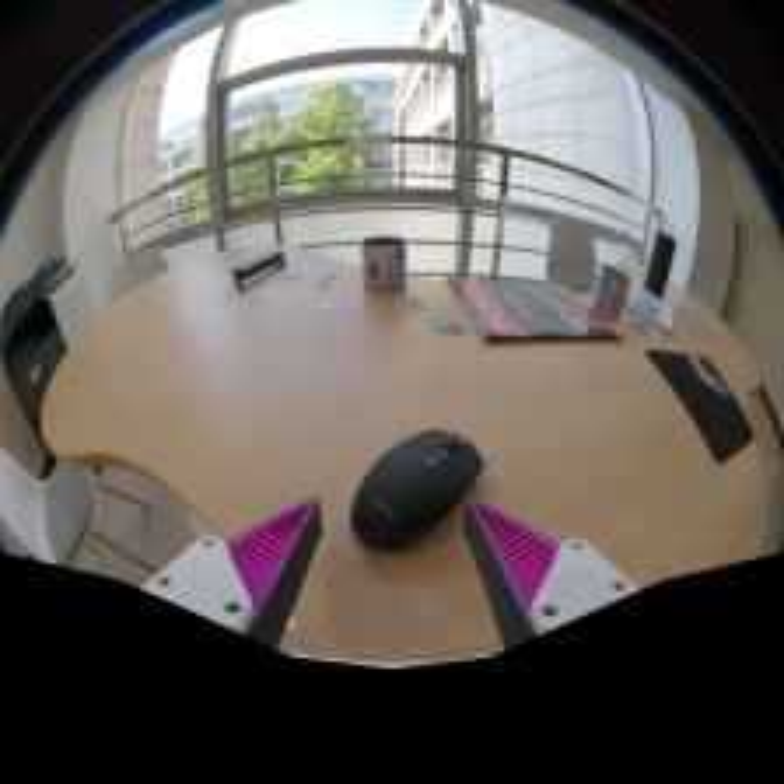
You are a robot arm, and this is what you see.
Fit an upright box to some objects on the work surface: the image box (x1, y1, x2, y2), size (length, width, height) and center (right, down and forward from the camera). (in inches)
black computer mouse: [350, 430, 483, 550]; [4.0, 2.2, 1.5]; [0.7, 2.7, 8.1] in

